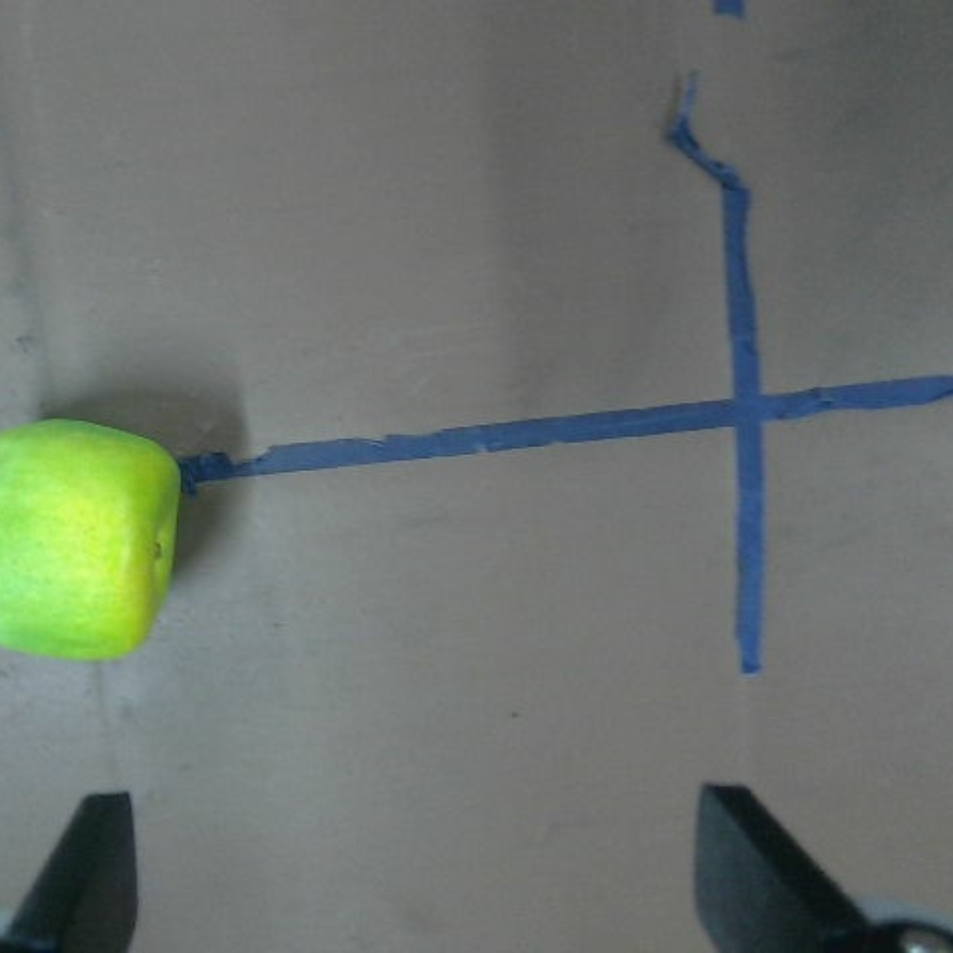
From the tips of the fingers, how far is it to the green apple near (62, 507)?
a: 0.074 metres
b: 0.155 metres
Answer: b
